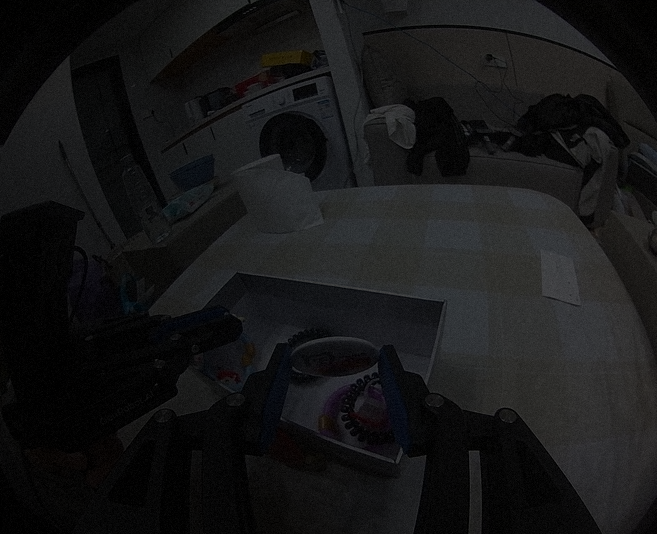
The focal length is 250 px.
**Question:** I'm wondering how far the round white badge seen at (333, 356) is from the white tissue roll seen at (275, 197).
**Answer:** 0.347 metres

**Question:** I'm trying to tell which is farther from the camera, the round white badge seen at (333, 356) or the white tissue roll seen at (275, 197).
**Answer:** the white tissue roll

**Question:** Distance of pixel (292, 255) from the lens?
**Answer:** 0.349 metres

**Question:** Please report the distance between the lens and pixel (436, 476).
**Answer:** 0.044 metres

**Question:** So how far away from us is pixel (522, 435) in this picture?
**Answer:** 0.050 metres

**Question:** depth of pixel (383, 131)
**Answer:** 0.949 metres

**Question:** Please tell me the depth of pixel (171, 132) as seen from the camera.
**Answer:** 1.722 metres

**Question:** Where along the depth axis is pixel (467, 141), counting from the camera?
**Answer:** 0.963 metres

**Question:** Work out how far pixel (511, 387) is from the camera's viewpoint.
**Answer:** 0.141 metres

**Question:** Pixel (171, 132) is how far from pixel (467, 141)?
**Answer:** 2.469 metres

